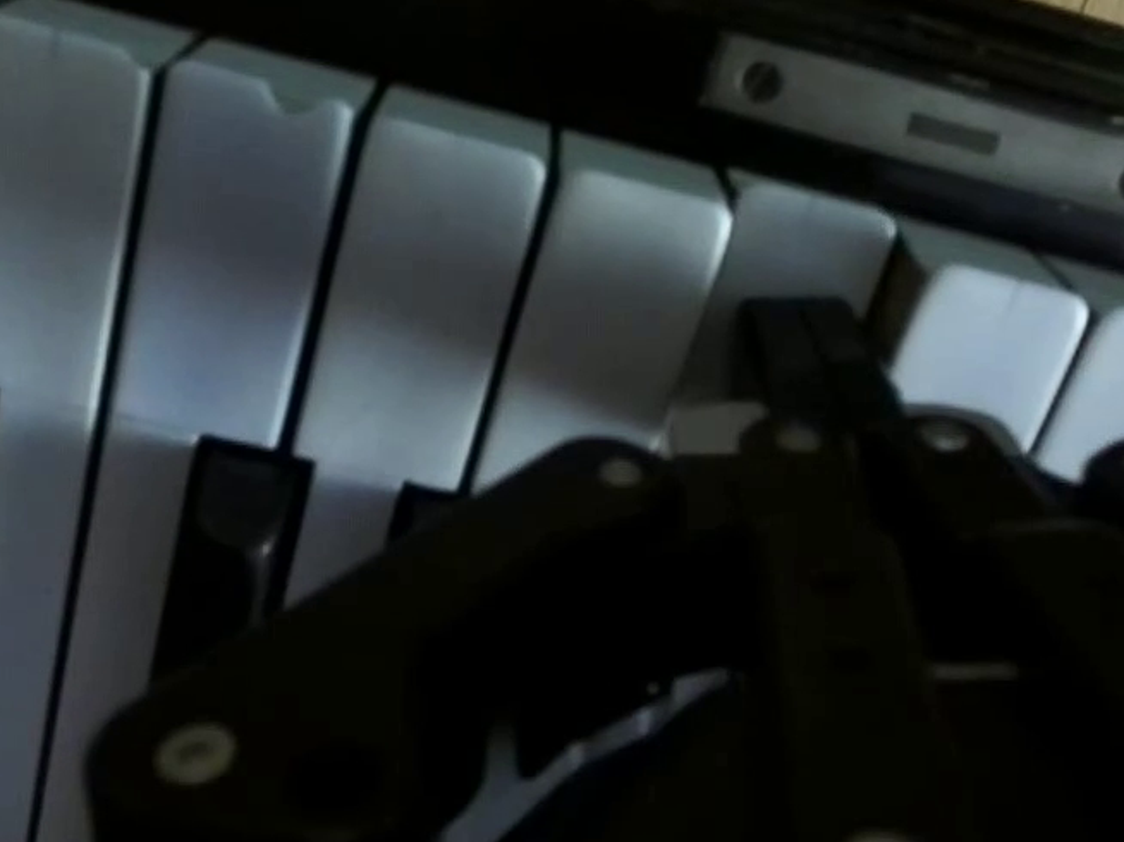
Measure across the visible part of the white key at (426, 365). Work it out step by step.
Physical size ≈ 2.2 cm
Endpoints: (319, 338), (489, 381)
Size in the image = √((489 - 319)² + (381 - 338)²) = 175 px
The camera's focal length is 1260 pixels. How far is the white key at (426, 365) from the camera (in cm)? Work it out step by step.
Distance from the camera = focal length · physical size / size in the image = 1260 · 2.2 / 175 = 15.8 cm
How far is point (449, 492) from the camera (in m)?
0.167
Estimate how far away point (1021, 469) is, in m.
0.123
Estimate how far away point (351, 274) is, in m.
0.156
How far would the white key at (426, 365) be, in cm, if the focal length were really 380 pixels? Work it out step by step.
Distance from the camera = focal length · physical size / size in the image = 380 · 2.2 / 175 = 4.8 cm
